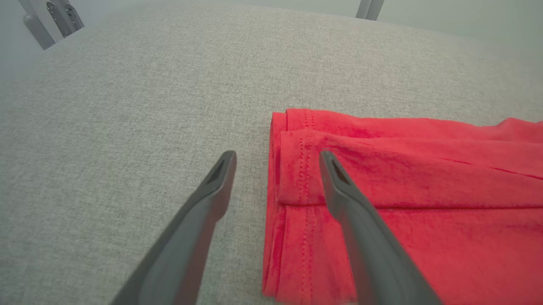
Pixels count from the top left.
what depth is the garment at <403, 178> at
4.6 in
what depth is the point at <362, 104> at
7.2 in
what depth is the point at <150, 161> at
5.5 in
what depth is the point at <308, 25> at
11.5 in
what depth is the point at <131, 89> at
7.1 in
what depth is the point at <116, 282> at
4.1 in
